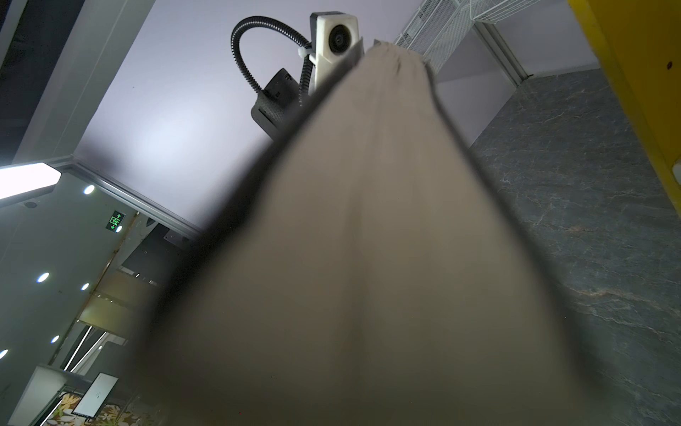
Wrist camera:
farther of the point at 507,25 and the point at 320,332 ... point at 507,25
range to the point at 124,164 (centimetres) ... 68.1
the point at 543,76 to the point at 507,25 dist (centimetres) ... 17.7
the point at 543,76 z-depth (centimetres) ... 70.5
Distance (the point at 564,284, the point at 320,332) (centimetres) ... 50.4
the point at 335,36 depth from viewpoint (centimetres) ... 20.5
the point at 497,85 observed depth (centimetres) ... 80.1
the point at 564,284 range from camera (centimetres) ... 40.1
